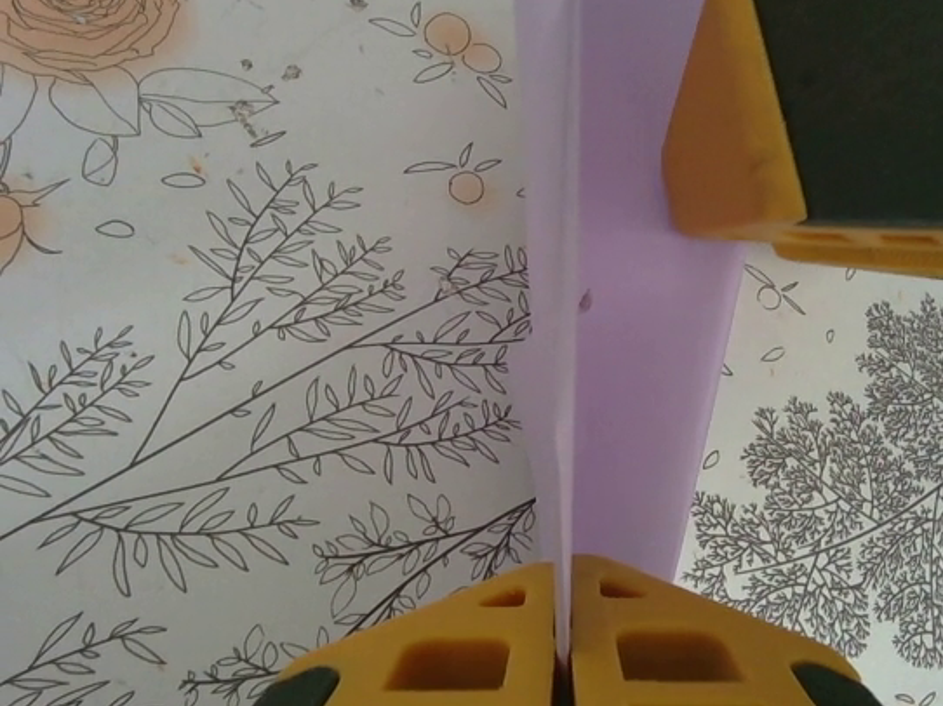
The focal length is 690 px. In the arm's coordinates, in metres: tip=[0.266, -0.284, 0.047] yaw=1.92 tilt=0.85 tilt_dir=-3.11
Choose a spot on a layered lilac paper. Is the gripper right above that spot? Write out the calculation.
Layered lilac paper: at (616, 367)
Spot straight below the gripper: (492, 591)
Gap right in the image: about 0.027 m
Gap up in the image: about 0.045 m
Image right, in the arm's axes = (cos(yaw), sin(yaw)) = (cos(1.92), sin(1.92)) = (-0.342, 0.940)
Image up, in the arm's axes = (-sin(yaw), cos(yaw)) = (-0.940, -0.342)
Move = gap right * image right + gap up * image up = 0.027 * (-0.342, 0.940) + 0.045 * (-0.940, -0.342) = (-0.052, 0.010) m
Target = tip + move = (0.266, -0.284) + (-0.052, 0.010) = (0.214, -0.274) m
Distance to move = sqrt((-0.052)^2 + 0.010^2) = 0.053 m
Lined up (within 0.02 m)? 0.053 >= 0.02, so no
